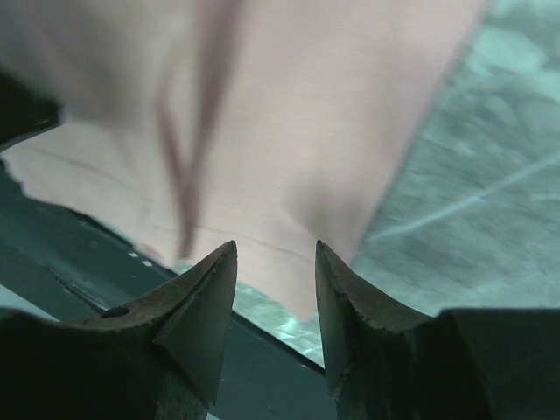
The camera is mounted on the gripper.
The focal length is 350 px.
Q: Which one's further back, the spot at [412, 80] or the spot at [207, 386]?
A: The spot at [412, 80]
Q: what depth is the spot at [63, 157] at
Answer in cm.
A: 20 cm
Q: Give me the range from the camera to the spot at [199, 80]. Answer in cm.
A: 17 cm
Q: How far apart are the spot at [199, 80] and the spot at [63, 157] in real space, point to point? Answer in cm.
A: 10 cm
